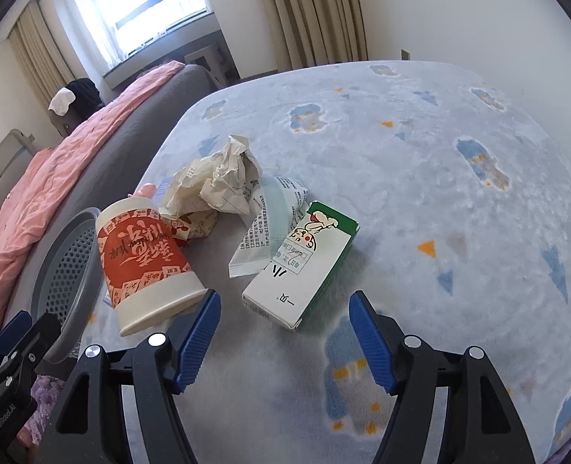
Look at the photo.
Please tell me the depth of point (336, 239) as seen from the camera. (Unit: cm) 14.5
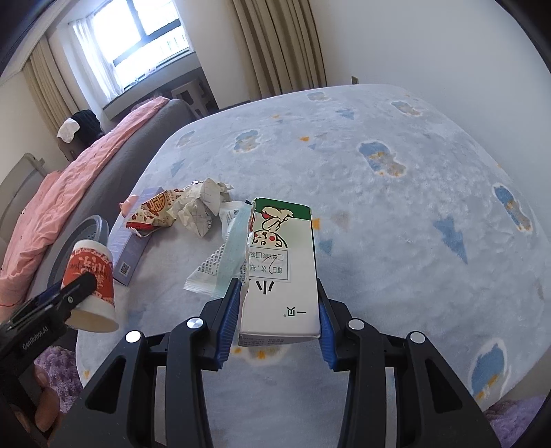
Please tell me the depth of point (448, 214) as seen from the camera. (Unit: cm) 16.9
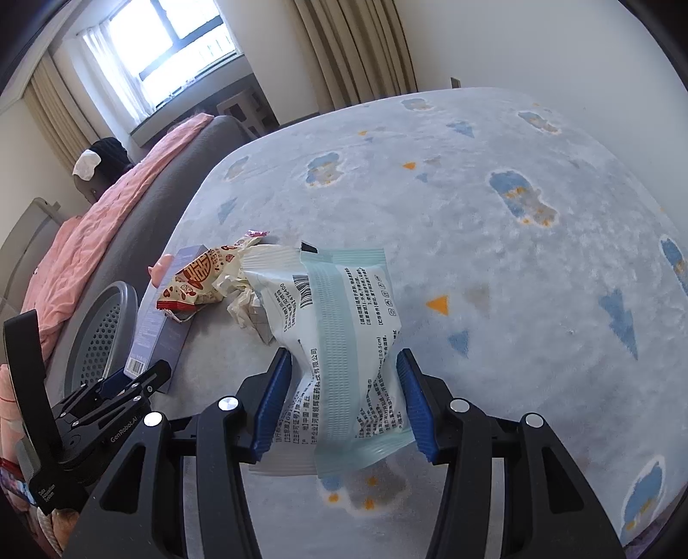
Please tell me the depth of point (474, 192) as seen from the camera. (Unit: cm) 21.1
